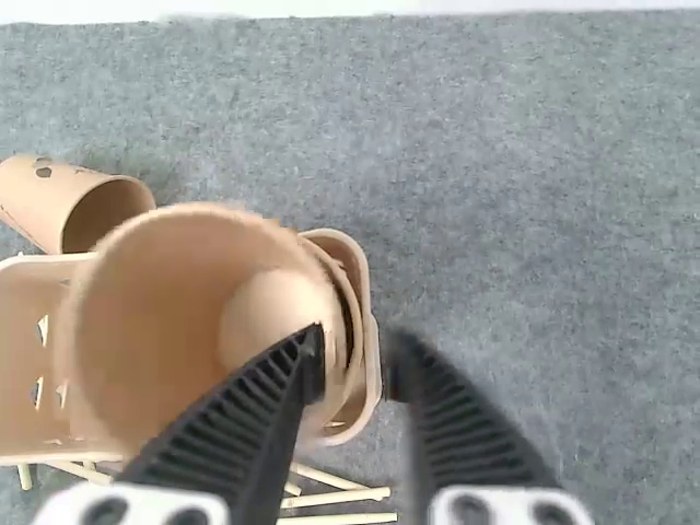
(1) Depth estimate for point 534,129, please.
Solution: 35.9 centimeters
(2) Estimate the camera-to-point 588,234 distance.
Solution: 33.3 centimeters
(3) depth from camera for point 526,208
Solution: 34.2 centimeters
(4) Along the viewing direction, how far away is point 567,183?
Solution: 34.5 centimeters
